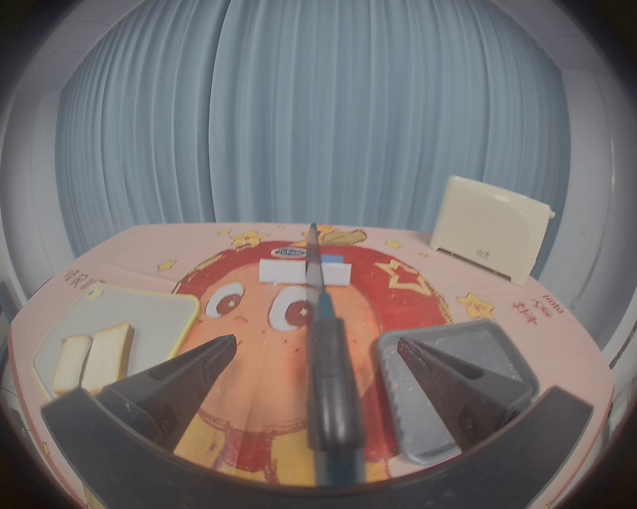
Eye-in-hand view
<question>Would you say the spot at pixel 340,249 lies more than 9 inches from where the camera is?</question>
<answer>Yes</answer>
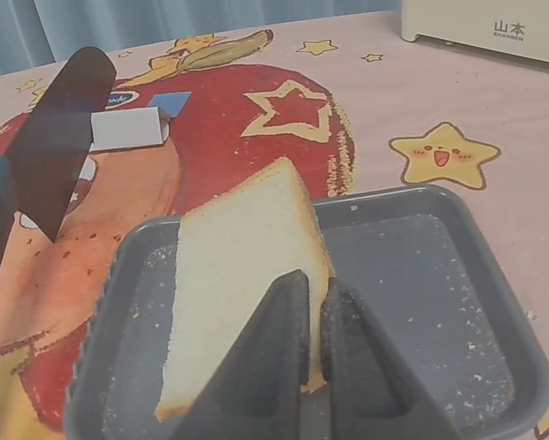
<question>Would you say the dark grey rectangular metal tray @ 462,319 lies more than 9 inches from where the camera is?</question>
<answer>No</answer>
